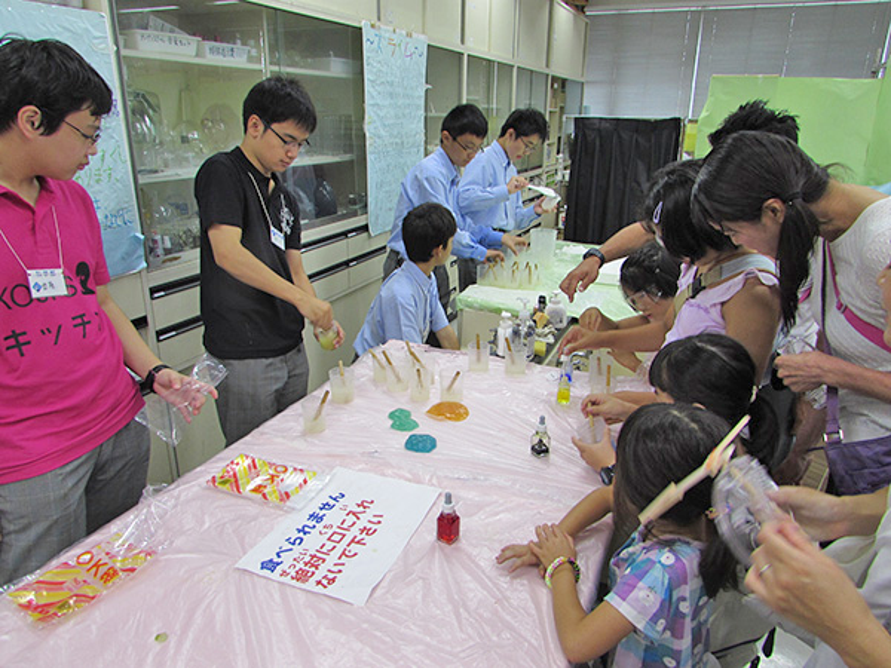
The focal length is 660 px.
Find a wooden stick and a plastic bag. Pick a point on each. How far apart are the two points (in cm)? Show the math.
Wooden stick: pixel (694, 477), depth ≈ 87.5 cm
Plastic bag: pixel (265, 480), depth ≈ 123.1 cm
Gap across the image ≈ 67.4 cm
Depth gap = 123.1 - 87.5 = 35.6 cm
Straight-line distance = sqrt(gap across the image^2 + depth gap^2) = sqrt(67.4^2 + 35.6^2) = 76.2 cm
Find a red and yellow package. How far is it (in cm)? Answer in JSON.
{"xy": [79, 579], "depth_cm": 100.2}
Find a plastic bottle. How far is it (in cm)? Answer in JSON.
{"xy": [524, 328], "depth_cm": 215.5}
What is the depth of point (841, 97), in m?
3.051
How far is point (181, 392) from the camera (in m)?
1.303
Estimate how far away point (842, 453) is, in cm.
117.9
